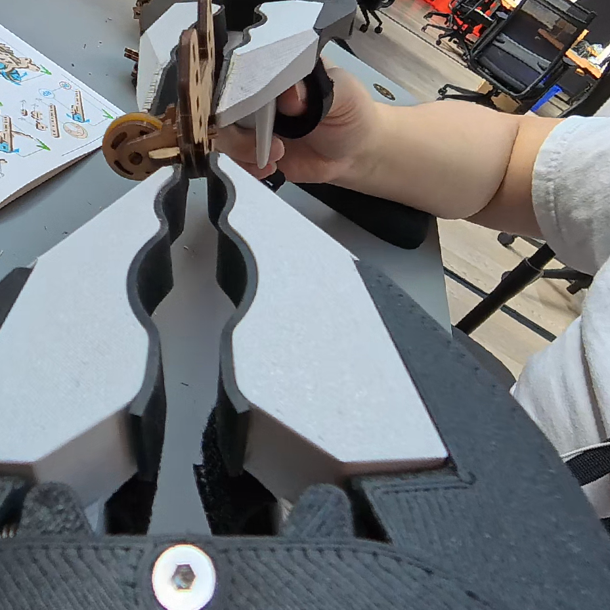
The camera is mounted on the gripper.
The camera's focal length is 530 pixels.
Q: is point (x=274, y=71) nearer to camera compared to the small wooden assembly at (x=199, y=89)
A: no
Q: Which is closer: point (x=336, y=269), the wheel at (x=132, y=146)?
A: point (x=336, y=269)
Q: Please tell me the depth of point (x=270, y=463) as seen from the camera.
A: 7.5 centimeters
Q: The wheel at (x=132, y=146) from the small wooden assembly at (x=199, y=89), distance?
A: 2.6 centimeters
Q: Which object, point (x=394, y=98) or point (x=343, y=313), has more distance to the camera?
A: point (x=394, y=98)
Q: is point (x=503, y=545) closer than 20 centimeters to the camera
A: yes
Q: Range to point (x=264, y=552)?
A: 5.8 centimeters
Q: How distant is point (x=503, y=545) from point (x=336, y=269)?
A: 4.6 centimeters
